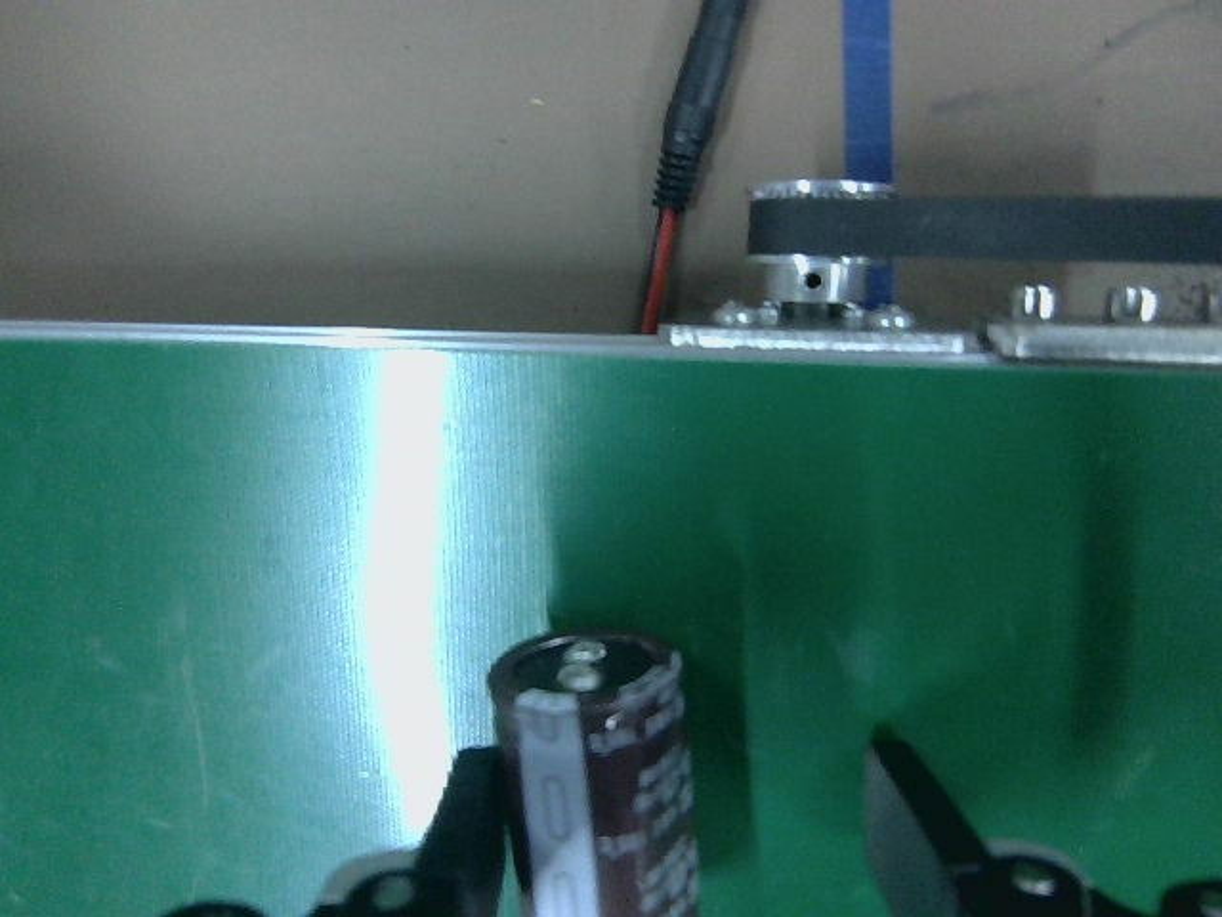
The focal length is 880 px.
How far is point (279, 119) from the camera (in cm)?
22.2
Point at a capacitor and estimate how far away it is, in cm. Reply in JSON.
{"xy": [596, 753], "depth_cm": 12.4}
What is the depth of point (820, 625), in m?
0.15
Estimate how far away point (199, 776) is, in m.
0.18
